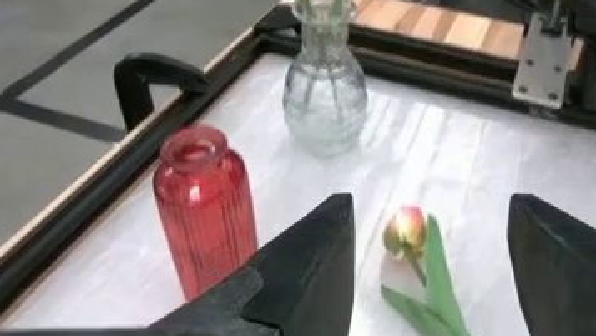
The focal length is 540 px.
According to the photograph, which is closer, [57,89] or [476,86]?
[476,86]

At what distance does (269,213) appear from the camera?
0.445 m

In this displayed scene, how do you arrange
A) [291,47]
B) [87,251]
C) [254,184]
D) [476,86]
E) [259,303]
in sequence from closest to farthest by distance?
[259,303]
[87,251]
[254,184]
[476,86]
[291,47]

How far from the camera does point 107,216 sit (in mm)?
452

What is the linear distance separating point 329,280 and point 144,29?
96.42 inches

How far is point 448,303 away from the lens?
0.343 meters

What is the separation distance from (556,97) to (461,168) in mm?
136

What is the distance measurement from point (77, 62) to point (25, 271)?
6.421 feet

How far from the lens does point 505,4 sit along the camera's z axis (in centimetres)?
191.0

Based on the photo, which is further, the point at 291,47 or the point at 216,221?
the point at 291,47

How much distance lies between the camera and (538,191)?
1.452 feet

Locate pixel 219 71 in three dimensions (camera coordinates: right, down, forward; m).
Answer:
(-0.078, -0.100, 0.568)

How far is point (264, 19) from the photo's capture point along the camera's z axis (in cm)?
63.5

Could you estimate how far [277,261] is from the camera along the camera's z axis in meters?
0.077

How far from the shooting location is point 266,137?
0.512m

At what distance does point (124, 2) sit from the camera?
2.547 m

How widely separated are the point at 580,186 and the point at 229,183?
31.3 cm

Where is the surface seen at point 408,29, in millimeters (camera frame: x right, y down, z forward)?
(135, -170, 640)

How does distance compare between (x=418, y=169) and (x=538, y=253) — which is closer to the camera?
(x=538, y=253)

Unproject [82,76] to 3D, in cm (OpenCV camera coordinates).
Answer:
(-78.6, -34.6, 212.4)

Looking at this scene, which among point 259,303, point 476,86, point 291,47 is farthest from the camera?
point 291,47

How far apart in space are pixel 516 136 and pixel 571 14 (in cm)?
12.4

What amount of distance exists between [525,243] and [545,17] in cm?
61.1
